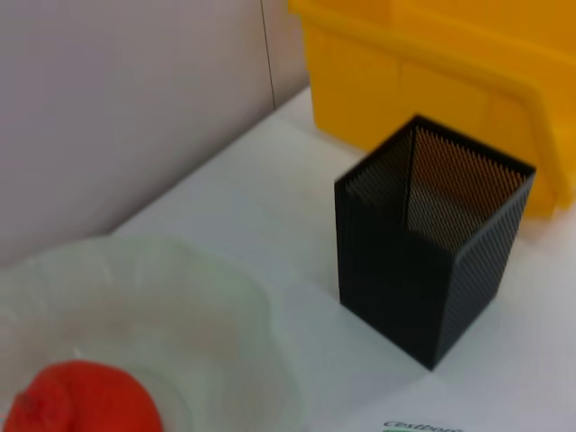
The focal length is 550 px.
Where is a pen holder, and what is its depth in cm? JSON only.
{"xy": [427, 244], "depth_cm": 25.0}
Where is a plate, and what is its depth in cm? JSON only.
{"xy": [162, 297], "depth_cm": 34.0}
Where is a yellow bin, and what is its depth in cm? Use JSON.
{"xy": [432, 81], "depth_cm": 34.5}
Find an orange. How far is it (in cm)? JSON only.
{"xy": [81, 400], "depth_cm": 27.0}
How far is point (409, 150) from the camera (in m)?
0.32
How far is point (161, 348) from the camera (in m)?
0.34
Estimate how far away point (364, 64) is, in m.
0.38
